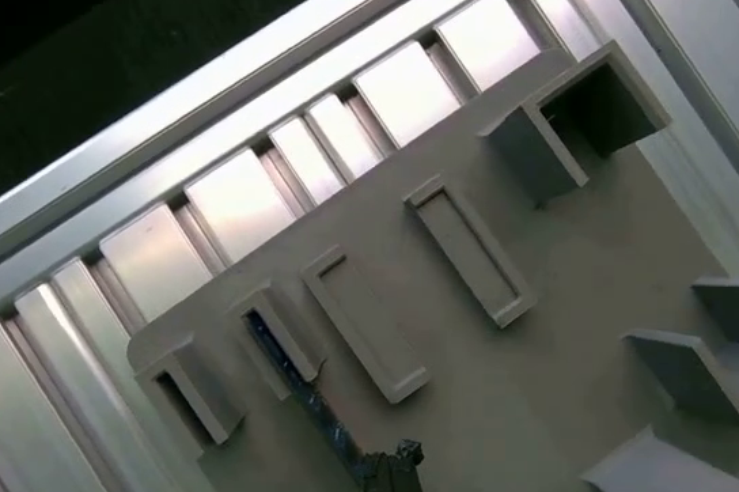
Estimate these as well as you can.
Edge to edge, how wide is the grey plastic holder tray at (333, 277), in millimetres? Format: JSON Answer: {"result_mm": 18}
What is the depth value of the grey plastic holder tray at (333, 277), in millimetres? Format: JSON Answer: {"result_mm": 195}
